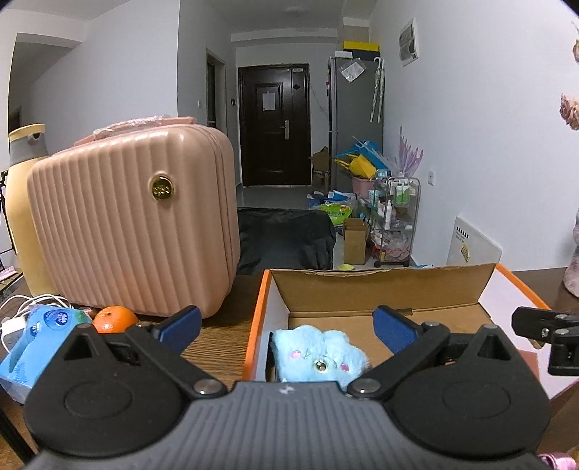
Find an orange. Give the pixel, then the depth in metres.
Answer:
[115,319], 0.250 metres

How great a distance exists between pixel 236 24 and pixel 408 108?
3.067m

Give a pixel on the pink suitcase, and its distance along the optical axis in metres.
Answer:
[134,224], 0.262 metres

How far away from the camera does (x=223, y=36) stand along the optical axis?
3.044 m

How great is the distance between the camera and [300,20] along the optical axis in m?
2.985

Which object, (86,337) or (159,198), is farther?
(159,198)

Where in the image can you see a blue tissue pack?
(36, 344)

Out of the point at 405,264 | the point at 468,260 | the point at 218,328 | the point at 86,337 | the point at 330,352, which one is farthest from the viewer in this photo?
the point at 405,264

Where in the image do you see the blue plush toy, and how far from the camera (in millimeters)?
[320,355], 225 millimeters

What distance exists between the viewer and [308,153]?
443.3cm

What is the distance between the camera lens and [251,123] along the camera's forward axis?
4258 mm

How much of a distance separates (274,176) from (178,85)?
8.836 feet

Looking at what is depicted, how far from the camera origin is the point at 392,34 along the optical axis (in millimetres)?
1801

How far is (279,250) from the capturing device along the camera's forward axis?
3.758 feet

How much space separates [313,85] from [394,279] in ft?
14.733

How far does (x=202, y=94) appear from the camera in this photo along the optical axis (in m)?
2.703

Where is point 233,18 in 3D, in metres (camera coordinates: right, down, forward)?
(-0.781, -3.178, 2.832)

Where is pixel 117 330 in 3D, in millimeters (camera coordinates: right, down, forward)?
(-187, 98, 244)

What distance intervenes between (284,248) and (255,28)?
4.025m

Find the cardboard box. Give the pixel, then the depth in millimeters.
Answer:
(380, 289), 322 millimeters

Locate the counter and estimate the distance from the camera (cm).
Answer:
(217, 344), 29.4 cm

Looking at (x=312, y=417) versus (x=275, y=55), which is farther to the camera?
(x=275, y=55)

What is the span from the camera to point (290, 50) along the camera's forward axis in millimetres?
3675
